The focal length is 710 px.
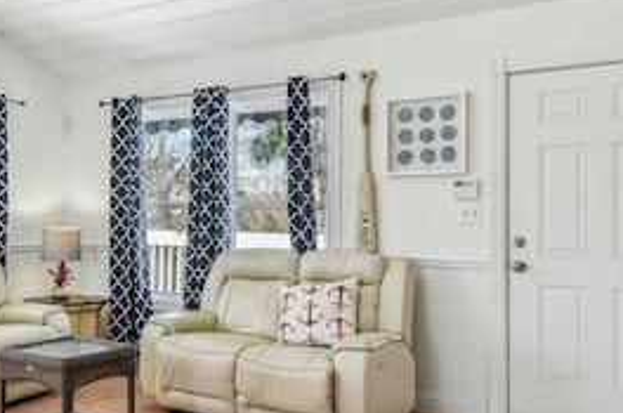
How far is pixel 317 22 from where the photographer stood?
4.41 m

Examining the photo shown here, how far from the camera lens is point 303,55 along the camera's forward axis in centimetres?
468

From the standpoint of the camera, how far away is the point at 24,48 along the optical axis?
5284 millimetres

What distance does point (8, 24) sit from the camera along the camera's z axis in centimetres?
495

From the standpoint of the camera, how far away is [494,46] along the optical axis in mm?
4097

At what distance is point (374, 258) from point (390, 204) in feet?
1.29

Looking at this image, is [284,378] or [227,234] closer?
[284,378]

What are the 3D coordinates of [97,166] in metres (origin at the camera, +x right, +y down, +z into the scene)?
(-1.71, -0.32, 5.49)

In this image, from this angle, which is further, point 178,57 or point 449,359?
point 178,57

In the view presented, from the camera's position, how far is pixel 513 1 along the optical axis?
157 inches

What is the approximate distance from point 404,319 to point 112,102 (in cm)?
281

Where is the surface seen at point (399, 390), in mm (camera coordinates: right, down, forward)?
(440, 963, 3794)

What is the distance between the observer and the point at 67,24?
4.82 metres

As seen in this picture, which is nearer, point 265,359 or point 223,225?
point 265,359

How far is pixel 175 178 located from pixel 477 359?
100 inches

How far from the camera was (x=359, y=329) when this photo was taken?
407cm

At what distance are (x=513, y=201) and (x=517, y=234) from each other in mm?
181

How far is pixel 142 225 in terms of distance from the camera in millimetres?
5194

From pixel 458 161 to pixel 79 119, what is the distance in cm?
310

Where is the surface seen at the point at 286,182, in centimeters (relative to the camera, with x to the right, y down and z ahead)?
(-19, -15, 476)

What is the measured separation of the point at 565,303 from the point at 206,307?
2.07m
